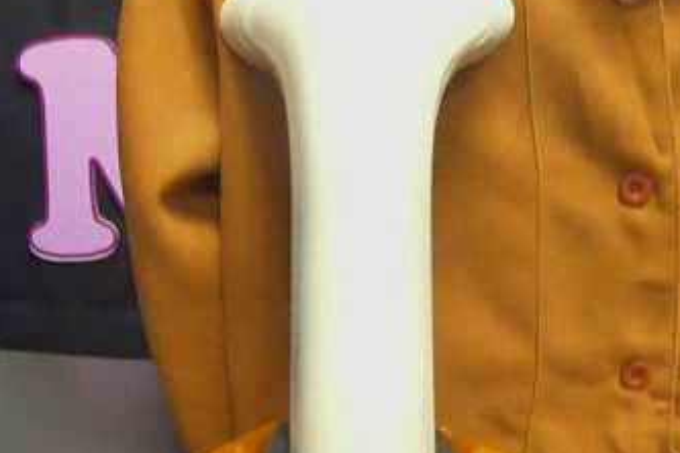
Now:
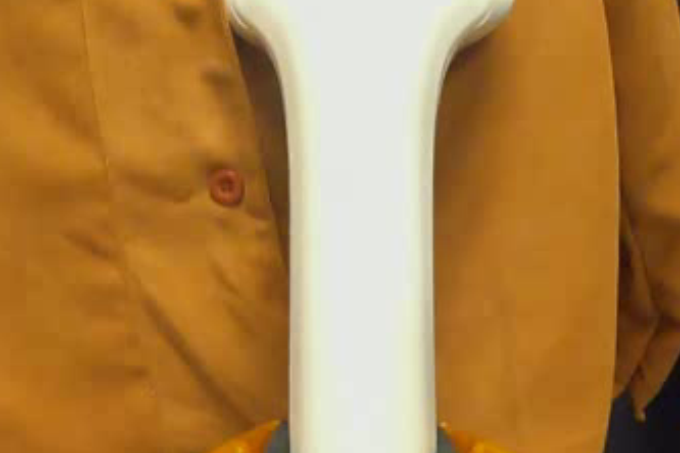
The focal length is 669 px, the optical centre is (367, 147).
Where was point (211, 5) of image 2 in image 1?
[655, 217]
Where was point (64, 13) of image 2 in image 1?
[524, 209]
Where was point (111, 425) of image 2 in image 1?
out of view
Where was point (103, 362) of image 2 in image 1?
out of view
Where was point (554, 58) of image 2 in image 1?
out of view
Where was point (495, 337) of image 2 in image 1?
out of view
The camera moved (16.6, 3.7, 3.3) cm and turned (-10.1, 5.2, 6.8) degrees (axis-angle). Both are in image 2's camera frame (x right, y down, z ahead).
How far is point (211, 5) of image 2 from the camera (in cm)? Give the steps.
Same point in image 1: (655, 217)
Lens distortion: too large to triangulate
Estimated depth ~ 25.8 cm
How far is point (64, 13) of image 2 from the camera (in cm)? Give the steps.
Same point in image 1: (524, 209)
Lens distortion: too large to triangulate
Estimated depth ~ 25.0 cm
